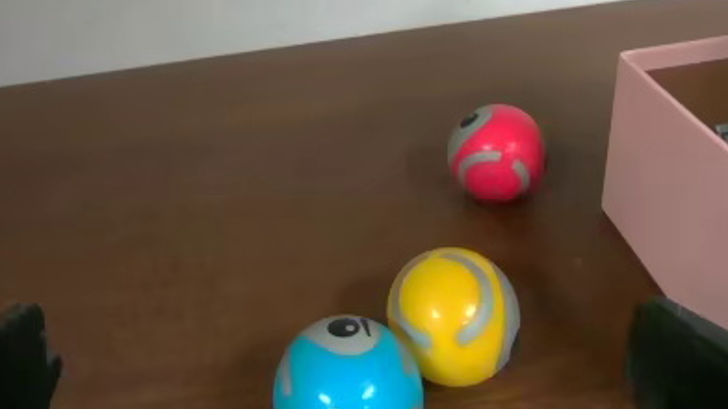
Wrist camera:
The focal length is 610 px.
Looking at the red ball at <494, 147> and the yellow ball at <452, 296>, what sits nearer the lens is the yellow ball.
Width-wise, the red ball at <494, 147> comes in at 6 cm.
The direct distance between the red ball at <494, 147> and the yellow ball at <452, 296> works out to 12 cm.
